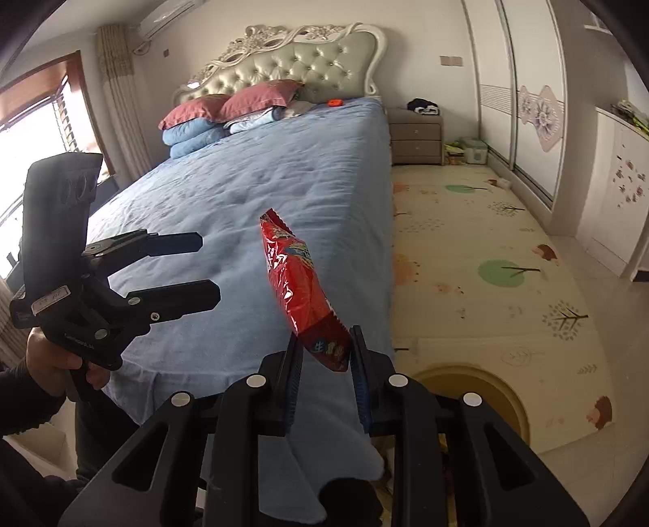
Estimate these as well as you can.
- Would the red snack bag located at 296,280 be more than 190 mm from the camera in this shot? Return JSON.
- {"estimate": false}
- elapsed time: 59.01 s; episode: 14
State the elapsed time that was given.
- The elapsed time is 59.01 s.
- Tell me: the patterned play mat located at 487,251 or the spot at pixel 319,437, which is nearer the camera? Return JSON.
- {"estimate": "spot at pixel 319,437"}
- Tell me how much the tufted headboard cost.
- I can't tell its cost from a photo.
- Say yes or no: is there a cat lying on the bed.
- No, there is no cat on the bed.
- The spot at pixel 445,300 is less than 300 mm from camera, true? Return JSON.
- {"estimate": false}
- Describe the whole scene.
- This is a bedroom with a large bed covered in blue bedding, a tufted headboard and a patterned mat on the floor. In the foreground, black gripper jaws hold a shiny red packet, and a hand at the left holds another black gripper. Daylight comes in through a window on the left.
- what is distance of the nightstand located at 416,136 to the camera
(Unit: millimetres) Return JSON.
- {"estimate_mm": 1524}
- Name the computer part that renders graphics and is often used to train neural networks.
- The GPU
